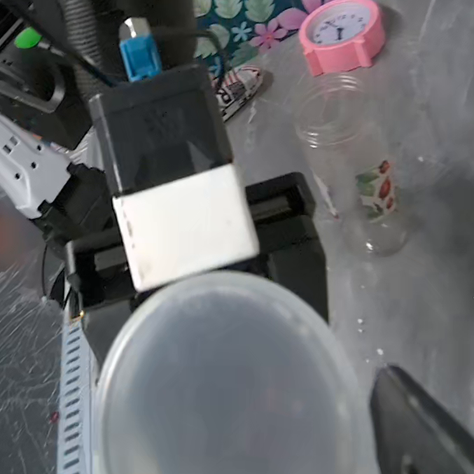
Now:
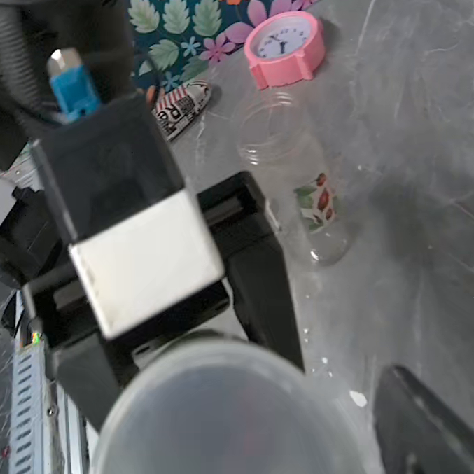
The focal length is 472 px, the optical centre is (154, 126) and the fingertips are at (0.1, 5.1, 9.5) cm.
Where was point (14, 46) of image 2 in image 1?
[83, 23]
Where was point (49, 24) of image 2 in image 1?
[116, 3]
